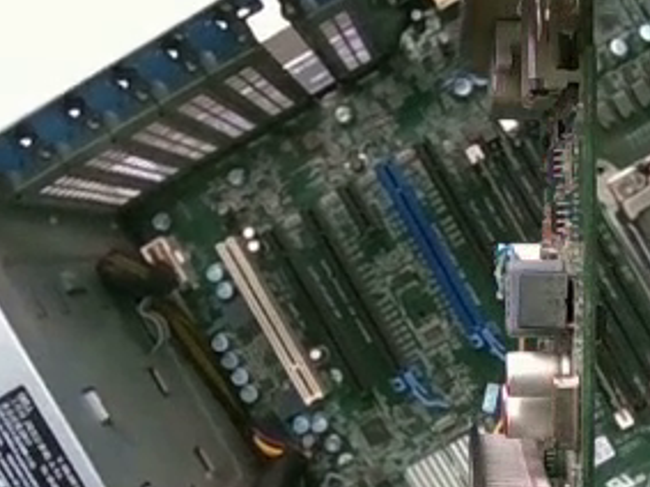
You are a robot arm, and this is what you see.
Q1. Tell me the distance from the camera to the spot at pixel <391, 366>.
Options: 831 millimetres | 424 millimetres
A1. 424 millimetres

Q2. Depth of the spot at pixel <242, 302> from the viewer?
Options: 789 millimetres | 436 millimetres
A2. 436 millimetres

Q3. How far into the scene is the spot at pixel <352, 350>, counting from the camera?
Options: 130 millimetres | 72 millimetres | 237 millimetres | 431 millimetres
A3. 431 millimetres

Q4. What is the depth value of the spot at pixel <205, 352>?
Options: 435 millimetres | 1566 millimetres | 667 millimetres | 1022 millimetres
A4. 435 millimetres

